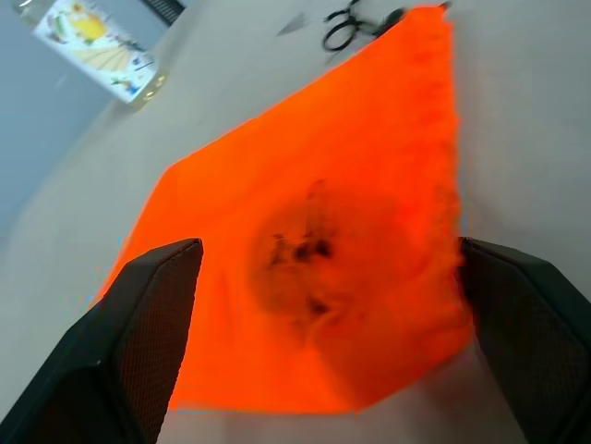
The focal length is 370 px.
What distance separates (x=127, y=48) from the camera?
0.387 meters

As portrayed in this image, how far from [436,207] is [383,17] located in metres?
0.140

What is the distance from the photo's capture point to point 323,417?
0.304 feet

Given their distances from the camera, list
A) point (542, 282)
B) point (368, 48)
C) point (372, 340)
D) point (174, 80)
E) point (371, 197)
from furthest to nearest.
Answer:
point (174, 80) → point (368, 48) → point (371, 197) → point (372, 340) → point (542, 282)

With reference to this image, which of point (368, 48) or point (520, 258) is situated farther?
point (368, 48)

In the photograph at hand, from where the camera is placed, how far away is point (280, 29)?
0.281 m

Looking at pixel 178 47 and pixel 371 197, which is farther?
pixel 178 47

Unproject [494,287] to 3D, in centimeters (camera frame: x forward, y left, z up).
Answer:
(7.8, -4.3, -1.4)

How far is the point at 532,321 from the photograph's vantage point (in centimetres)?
6.7

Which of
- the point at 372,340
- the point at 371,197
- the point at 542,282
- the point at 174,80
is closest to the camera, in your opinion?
the point at 542,282

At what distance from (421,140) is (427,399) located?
0.076 m

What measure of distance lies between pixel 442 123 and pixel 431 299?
0.205ft

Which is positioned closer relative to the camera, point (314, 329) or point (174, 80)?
point (314, 329)

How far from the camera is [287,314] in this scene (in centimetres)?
11.2

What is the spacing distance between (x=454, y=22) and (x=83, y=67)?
1.265 ft

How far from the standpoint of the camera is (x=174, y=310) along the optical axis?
81 mm

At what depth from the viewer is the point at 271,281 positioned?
0.122 m

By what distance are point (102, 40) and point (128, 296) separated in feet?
1.330

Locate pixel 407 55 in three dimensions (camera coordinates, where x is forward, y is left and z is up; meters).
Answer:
(0.140, -0.043, 0.065)

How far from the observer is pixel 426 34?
13.9cm

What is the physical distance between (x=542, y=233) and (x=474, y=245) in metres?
0.018

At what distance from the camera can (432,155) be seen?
4.38 inches

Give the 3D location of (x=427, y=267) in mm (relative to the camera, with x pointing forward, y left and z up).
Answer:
(88, -32, -11)
